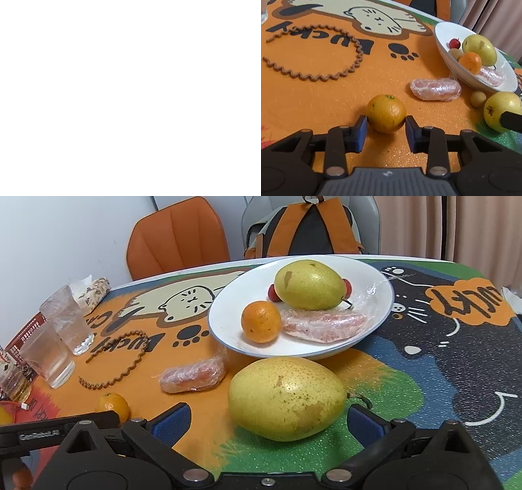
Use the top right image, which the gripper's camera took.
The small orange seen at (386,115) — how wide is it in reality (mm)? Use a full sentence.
The breadth of the small orange seen at (386,115) is about 34 mm.

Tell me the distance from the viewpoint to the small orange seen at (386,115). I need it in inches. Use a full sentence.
From the lens, the small orange seen at (386,115) is about 5.8 in away.

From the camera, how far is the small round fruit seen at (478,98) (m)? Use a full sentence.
The small round fruit seen at (478,98) sits 0.238 m from the camera.

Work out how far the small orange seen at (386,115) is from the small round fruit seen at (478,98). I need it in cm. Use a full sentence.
From the small orange seen at (386,115) to the small round fruit seen at (478,98) it is 16.5 cm.

